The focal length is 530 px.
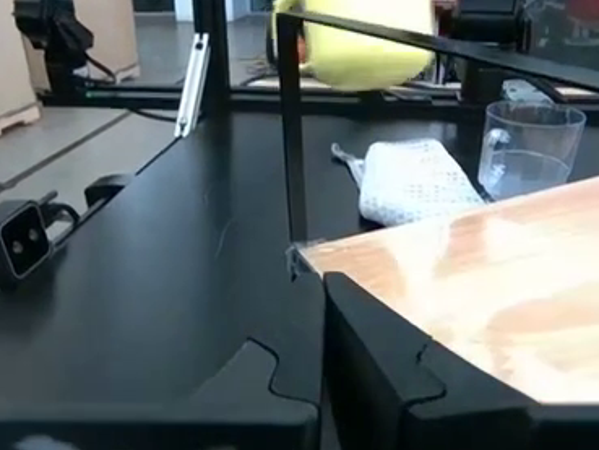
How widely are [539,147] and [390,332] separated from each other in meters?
0.381

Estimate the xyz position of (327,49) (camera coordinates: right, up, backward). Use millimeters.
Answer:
(17, 112, -333)

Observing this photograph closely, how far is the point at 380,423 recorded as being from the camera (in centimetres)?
6.8

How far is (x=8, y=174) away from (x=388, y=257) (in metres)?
2.743

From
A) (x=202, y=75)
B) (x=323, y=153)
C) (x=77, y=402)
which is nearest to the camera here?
(x=77, y=402)

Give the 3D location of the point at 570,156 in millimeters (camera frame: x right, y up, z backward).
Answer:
(212, 54, -423)

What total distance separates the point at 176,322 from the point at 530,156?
0.960 ft

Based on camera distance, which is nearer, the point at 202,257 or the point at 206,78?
the point at 202,257

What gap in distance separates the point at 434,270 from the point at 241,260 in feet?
0.477

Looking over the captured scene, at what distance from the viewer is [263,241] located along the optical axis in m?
0.410

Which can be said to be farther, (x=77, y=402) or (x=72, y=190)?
(x=72, y=190)

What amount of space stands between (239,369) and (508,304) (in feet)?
0.774

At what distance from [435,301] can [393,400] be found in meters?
0.219

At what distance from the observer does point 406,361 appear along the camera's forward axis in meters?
0.069

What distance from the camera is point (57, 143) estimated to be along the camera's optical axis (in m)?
2.978

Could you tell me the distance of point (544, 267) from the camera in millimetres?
302

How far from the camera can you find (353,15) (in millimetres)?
323

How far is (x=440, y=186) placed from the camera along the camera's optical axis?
1.502ft

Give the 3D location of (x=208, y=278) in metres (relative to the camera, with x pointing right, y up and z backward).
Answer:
(-0.064, -0.037, -0.366)

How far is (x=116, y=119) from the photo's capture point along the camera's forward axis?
337.3cm

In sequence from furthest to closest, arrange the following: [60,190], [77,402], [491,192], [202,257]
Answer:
[60,190], [491,192], [202,257], [77,402]

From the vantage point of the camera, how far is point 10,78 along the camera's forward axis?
305.3 centimetres

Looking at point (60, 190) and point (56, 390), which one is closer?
point (56, 390)
